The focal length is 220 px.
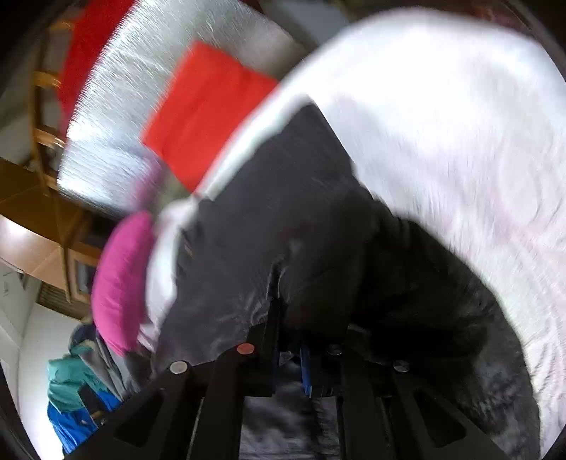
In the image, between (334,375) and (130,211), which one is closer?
(334,375)

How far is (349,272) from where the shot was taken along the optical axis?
0.089 metres

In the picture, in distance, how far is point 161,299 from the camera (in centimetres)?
44.2

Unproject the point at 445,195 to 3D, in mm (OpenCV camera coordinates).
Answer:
(84, -28, 90)

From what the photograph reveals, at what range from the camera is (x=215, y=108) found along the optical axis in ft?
1.482

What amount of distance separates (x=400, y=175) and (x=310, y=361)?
11.5 centimetres

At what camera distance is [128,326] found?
40.6cm

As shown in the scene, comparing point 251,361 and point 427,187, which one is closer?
point 251,361

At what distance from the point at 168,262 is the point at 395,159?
1.496 ft

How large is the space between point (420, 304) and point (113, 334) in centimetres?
58.4

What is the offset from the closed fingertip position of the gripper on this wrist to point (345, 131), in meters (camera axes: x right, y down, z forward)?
(0.048, -0.135, 0.030)

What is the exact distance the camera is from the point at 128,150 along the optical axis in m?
0.587

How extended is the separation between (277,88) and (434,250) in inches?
20.73

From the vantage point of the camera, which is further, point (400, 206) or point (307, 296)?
point (400, 206)

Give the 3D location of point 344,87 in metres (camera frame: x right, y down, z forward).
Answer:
(0.060, -0.167, 0.175)

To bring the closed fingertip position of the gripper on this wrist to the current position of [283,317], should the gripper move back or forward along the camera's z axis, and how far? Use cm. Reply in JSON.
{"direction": "back", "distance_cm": 3.0}

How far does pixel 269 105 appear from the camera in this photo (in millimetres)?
323

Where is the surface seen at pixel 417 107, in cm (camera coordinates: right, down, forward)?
(8.9, -9.7, 10.6)

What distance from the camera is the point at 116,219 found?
2.430 ft

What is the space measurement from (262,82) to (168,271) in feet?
1.646

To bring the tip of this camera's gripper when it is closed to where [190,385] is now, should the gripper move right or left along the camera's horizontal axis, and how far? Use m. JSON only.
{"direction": "left", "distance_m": 0.033}

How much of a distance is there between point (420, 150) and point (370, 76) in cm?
11.8

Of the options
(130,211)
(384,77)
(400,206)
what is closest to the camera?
(400,206)

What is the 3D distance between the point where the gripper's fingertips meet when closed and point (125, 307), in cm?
47.6

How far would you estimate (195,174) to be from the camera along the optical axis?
526 millimetres

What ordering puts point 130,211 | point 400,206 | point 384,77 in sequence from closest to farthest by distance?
point 400,206
point 384,77
point 130,211

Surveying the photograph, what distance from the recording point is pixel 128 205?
2.408 feet
